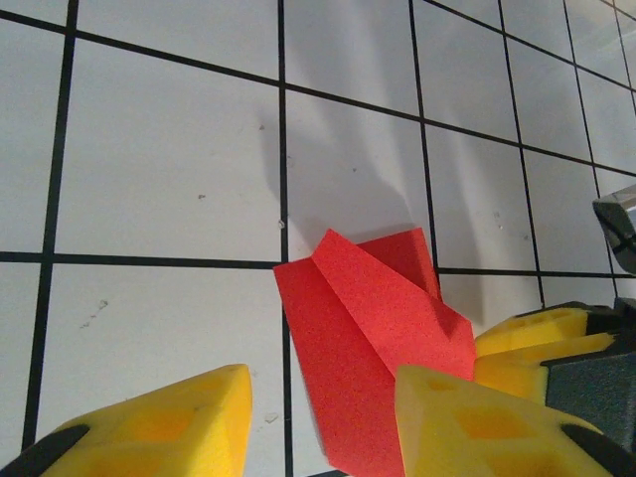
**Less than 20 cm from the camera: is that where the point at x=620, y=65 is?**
no

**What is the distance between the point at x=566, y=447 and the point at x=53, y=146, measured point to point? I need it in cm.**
19.0 cm

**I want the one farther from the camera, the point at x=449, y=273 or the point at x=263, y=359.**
the point at x=449, y=273

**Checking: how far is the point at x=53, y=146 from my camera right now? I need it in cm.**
15.9 cm

